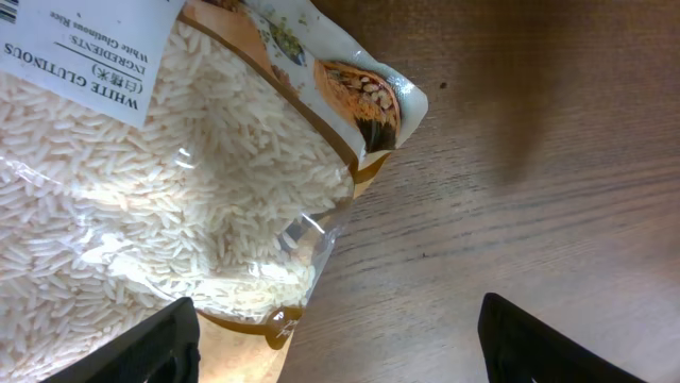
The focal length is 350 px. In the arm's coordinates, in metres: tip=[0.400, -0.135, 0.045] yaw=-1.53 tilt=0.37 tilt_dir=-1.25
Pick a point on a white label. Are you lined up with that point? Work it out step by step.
White label: pixel (81, 46)
Where the gripper would land: (311, 264)
Gap right in the picture ≈ -0.051 m
Gap up in the picture ≈ 0.067 m
Picture right, in the arm's axes = (cos(yaw), sin(yaw)) = (cos(-1.53), sin(-1.53)) = (0.041, -0.999)
Picture up, in the arm's axes = (-sin(yaw), cos(yaw)) = (0.999, 0.041)
Move = gap right × picture right + gap up × picture up = -0.051 × (0.041, -0.999) + 0.067 × (0.999, 0.041) = (0.065, 0.054) m
Target = tip + move = (0.400, -0.135) + (0.065, 0.054) = (0.465, -0.081) m
Distance to move = √(0.065² + 0.054²) = 0.085 m
Lined up (within 0.02 m)? 0.085 ≥ 0.02, so no
